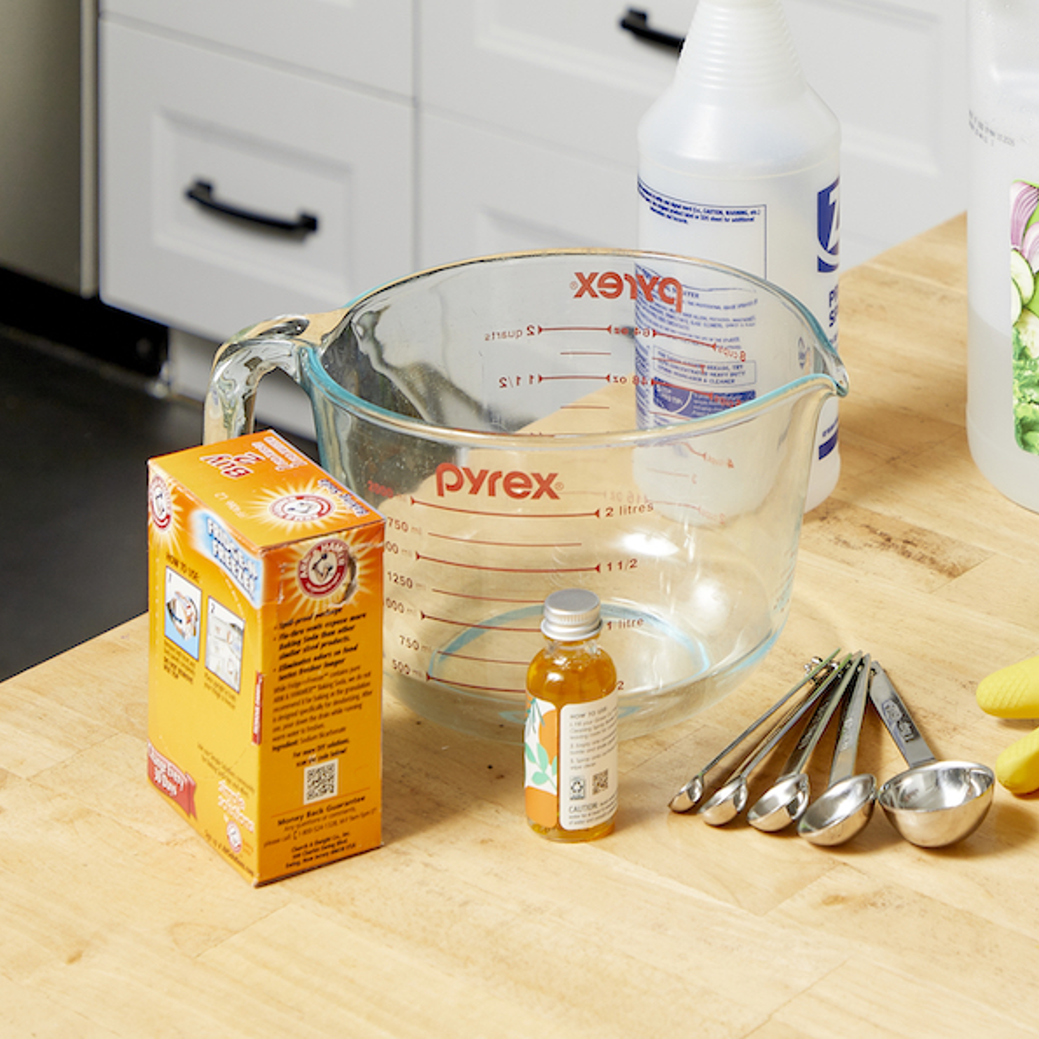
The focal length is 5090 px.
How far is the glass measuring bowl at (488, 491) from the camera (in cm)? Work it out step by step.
Edge pixels: (209, 387), (847, 387)
Real size across the line of sight ≈ 25.0 cm
Size in pixels = 847 - 209 = 638 px
Depth = focal length * real size / size in pixels = 5090 * 25.0 / 638 = 199.5 cm
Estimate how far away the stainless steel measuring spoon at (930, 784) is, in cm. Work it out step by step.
Edge pixels: (868, 683), (992, 801)
Real size across the line of sight ≈ 6.5 cm
Size in pixels = sqrt((992 - 868)^2 + (801 - 683)^2) = 171 px
Depth = focal length * real size / size in pixels = 5090 * 6.5 / 171 = 193.5 cm
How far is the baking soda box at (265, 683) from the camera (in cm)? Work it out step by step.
Edge pixels: (268, 430), (265, 880)
Real size across the line of sight ≈ 16.6 cm
Size in pixels = sqrt((268 - 265)^2 + (880 - 430)^2) = 450 px
Depth = focal length * real size / size in pixels = 5090 * 16.6 / 450 = 187.8 cm
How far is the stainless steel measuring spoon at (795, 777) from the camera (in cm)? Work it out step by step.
Edge pixels: (863, 654), (751, 825)
Real size across the line of sight ≈ 7.7 cm
Size in pixels = sqrt((863 - 751)^2 + (825 - 654)^2) = 204 px
Depth = focal length * real size / size in pixels = 5090 * 7.7 / 204 = 192.1 cm
